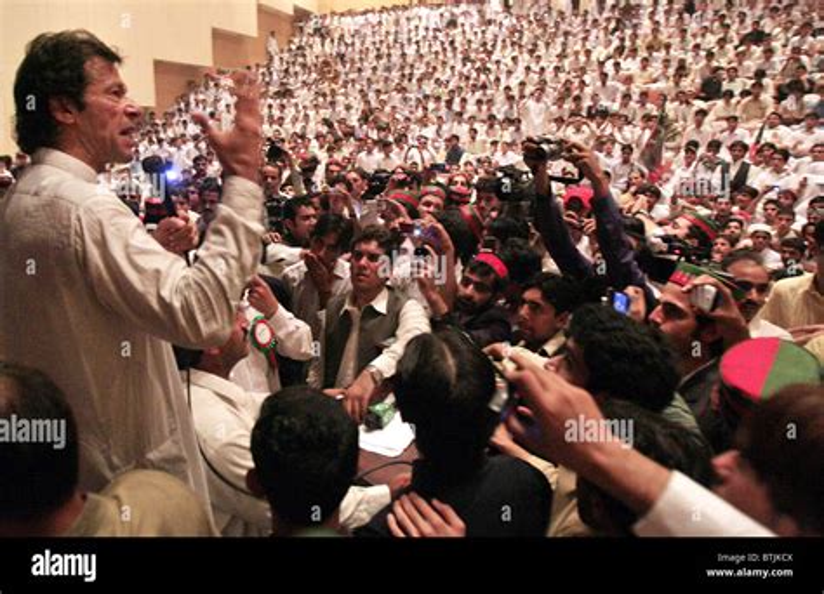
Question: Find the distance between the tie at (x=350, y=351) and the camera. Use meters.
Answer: About 4.476 meters from the camera.

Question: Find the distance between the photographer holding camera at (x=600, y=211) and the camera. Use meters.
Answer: About 4.462 meters from the camera.

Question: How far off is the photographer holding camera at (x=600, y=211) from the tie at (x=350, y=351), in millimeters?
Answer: Straight line: 1162 millimeters.

